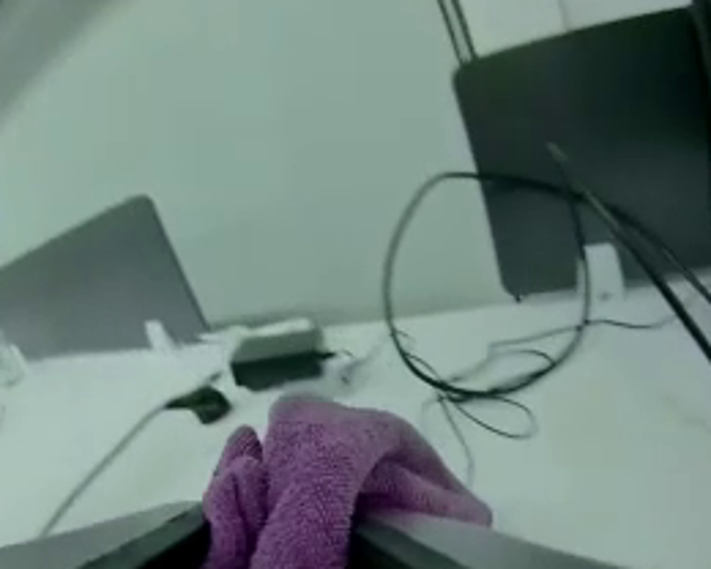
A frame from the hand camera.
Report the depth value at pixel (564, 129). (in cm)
About 36.4 cm
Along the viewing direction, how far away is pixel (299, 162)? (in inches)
About 29.1 in
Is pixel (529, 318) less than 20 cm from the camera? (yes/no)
No
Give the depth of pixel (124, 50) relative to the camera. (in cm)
About 72.7 cm
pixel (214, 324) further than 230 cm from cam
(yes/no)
No
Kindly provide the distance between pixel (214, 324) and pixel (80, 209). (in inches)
About 19.5 in
